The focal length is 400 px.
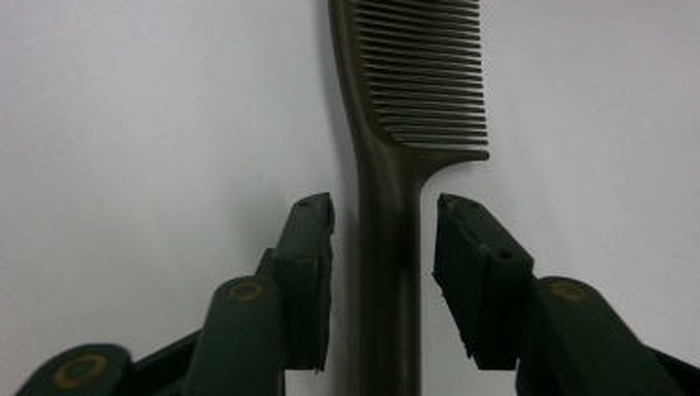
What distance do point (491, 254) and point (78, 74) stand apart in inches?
4.42

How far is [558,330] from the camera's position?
59mm

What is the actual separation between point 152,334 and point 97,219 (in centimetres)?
3.6

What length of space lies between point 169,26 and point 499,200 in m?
0.12

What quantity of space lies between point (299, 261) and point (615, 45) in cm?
15.2

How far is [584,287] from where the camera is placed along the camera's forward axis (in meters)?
0.07

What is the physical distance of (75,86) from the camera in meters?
0.11

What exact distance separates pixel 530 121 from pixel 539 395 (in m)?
0.10

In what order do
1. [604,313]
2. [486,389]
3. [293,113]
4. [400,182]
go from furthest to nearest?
[486,389] → [293,113] → [400,182] → [604,313]

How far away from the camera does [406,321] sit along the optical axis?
0.322 feet

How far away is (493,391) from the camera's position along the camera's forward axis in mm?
143

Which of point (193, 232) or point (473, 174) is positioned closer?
point (193, 232)

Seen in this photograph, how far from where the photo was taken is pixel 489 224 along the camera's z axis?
0.09 m

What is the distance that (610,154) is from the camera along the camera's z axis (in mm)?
152

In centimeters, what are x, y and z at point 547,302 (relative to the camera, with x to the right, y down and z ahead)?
(3.3, 1.7, 6.6)

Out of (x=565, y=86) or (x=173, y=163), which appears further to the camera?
(x=565, y=86)

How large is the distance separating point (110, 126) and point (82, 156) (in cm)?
1.1

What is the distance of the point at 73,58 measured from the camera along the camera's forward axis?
0.349ft

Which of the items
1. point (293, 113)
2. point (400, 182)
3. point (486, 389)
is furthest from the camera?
point (486, 389)

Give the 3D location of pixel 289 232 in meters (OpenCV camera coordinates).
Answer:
(-0.012, 0.007, 0.080)

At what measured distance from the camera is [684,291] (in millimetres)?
164

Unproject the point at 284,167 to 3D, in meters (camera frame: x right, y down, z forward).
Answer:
(-0.020, -0.009, 0.121)

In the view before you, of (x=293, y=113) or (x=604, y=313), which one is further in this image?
(x=293, y=113)
